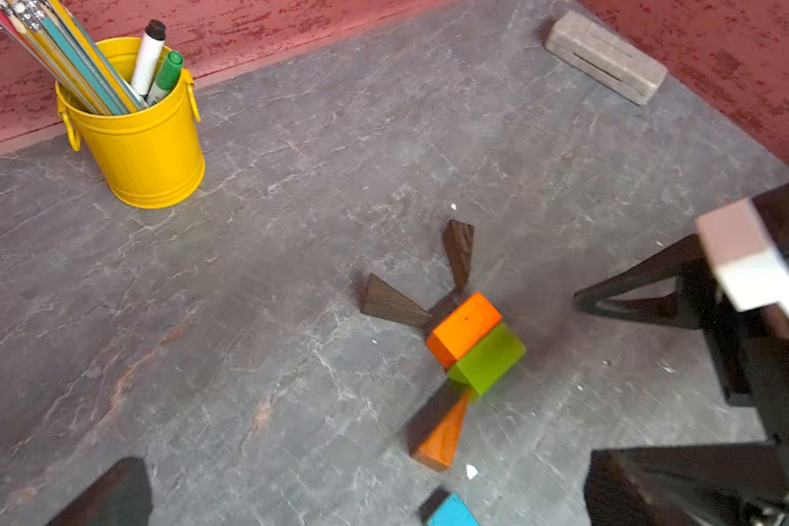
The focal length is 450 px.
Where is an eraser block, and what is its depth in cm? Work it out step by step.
Position in the image: (605, 57)
Edges: (552, 25), (658, 88)
Apparent size = √((658 - 552)² + (88 - 25)²) = 123 px
Actual size ≈ 16.3 cm
Depth = focal length · actual size / apparent size = 450 · 16.3 / 123 = 59.6 cm
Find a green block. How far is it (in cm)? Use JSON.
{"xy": [487, 362], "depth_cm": 37.1}
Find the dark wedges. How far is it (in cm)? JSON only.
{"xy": [395, 302], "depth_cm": 38.9}
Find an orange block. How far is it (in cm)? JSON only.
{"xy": [464, 327], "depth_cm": 38.4}
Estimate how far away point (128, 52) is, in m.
0.400
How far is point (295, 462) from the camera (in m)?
0.340
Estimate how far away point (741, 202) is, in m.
0.186
